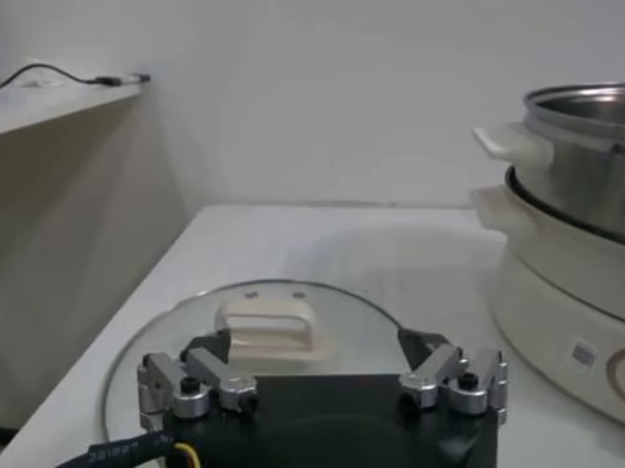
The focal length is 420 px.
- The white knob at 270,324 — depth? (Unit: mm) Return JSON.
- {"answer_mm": 363}
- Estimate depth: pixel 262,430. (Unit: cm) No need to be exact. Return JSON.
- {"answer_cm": 14}
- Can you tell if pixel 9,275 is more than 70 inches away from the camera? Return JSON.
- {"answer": false}
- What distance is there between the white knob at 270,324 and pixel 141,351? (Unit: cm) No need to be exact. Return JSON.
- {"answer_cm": 14}
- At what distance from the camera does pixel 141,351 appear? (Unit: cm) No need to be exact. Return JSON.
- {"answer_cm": 40}
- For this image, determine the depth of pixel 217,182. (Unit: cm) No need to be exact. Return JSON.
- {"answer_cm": 76}
